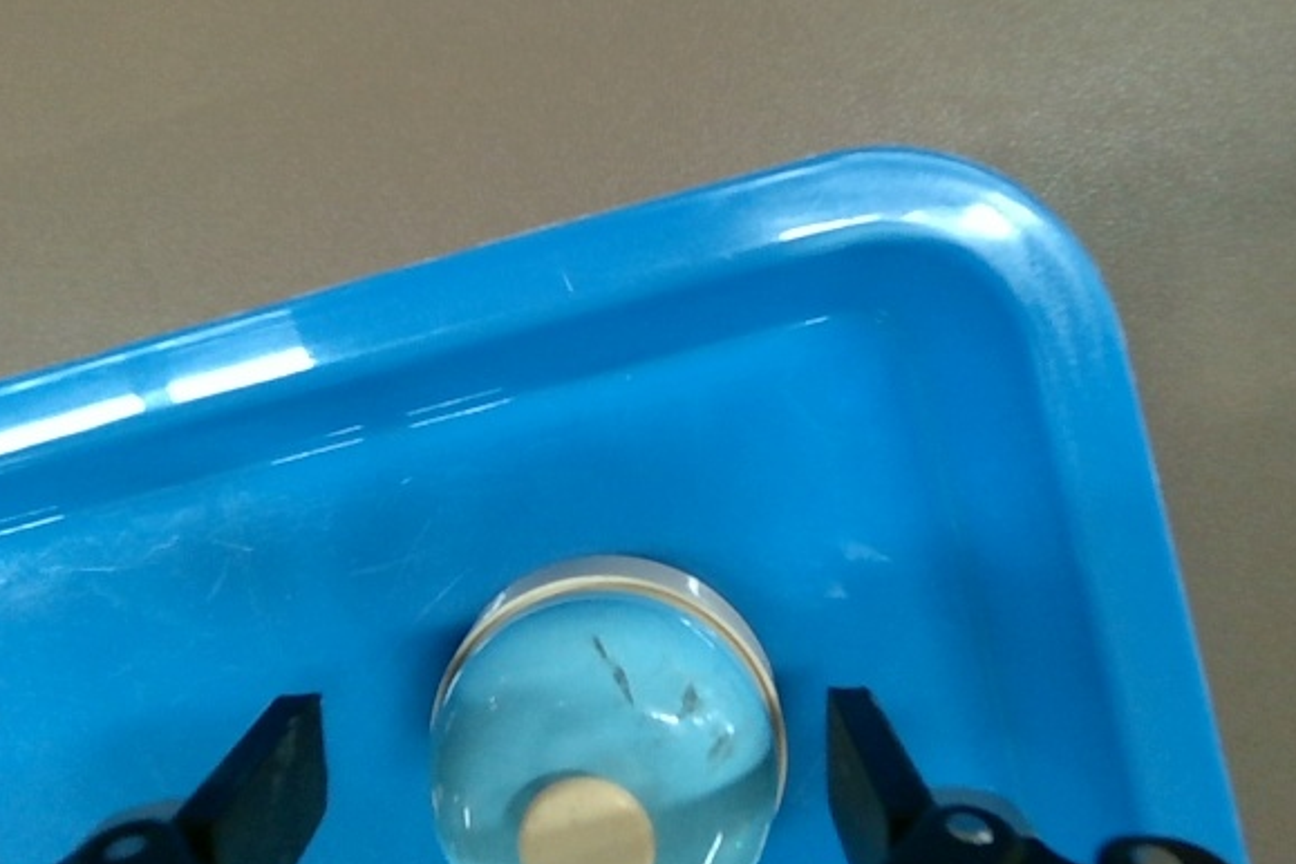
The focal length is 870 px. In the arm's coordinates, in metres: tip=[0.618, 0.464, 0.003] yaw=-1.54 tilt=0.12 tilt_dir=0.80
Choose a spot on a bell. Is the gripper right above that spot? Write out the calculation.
Bell: at (607, 744)
Where the gripper would land: (574, 708)
Error right in the picture ≈ 0.010 m
Error up in the picture ≈ 0.008 m, after correcting for the viewing angle (in raw pixels, the point is below the landing spot)
Picture right, in the arm's axes = (cos(yaw), sin(yaw)) = (cos(-1.54), sin(-1.54)) = (0.031, -1.000)
Picture up, in the arm's axes = (-sin(yaw), cos(yaw)) = (1.000, 0.031)
Move = error right * picture right + error up * picture up = 0.010 * (0.031, -1.000) + 0.008 * (1.000, 0.031) = (0.008, -0.010) m
Target = tip + move = (0.618, 0.464) + (0.008, -0.010) = (0.626, 0.454) m
Distance to move = sqrt(0.008^2 + (-0.010)^2) = 0.013 m
Lined up (within 0.02 m)? 0.013 < 0.02, so yes
